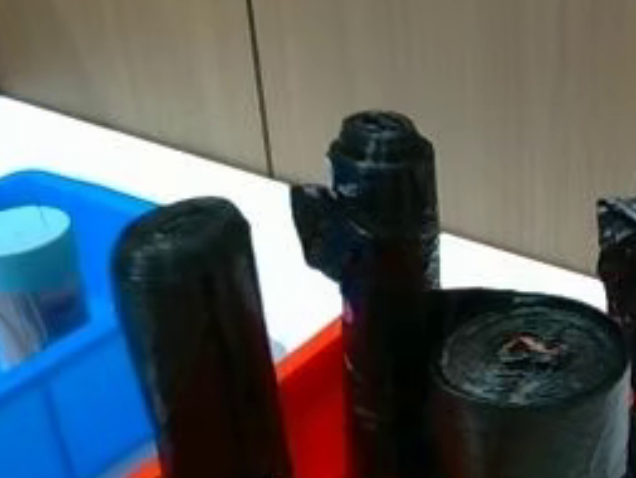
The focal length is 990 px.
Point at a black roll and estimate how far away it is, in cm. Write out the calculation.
Pixel: (187, 290)
Opposite edges: (156, 441), (283, 420)
Span in the image = √((283 − 156)² + (441 − 420)²) = 129 px
Real span ≈ 3.9 cm
Distance from the camera = focal length × real span / span in the image = 990 × 3.9 / 129 = 29.9 cm
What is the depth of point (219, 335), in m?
0.29
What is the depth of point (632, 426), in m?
0.33
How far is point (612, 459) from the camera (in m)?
0.23
